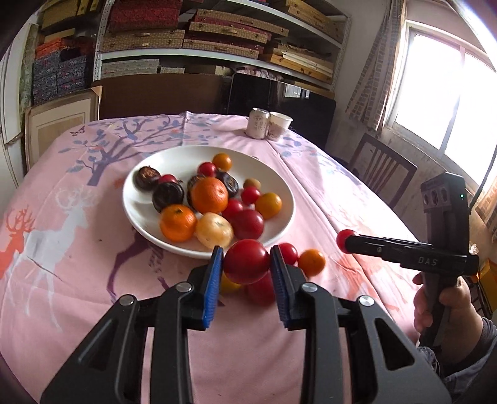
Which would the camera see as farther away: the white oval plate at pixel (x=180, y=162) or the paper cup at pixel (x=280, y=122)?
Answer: the paper cup
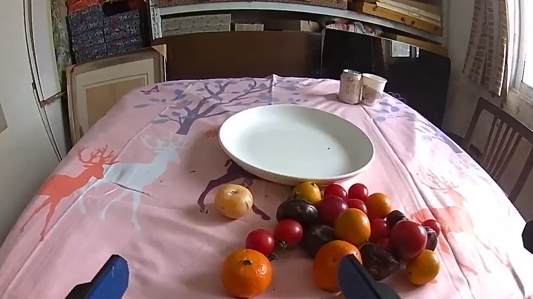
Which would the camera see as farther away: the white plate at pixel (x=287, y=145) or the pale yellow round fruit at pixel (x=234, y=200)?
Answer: the white plate
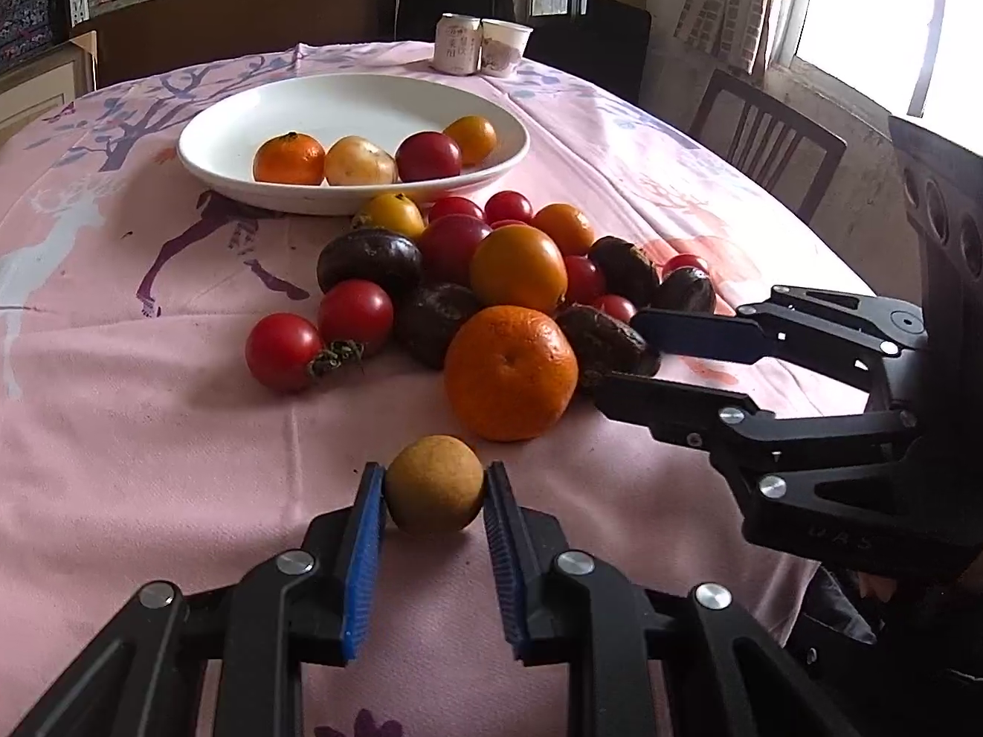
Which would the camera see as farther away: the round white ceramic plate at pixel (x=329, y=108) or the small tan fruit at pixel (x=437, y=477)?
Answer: the round white ceramic plate
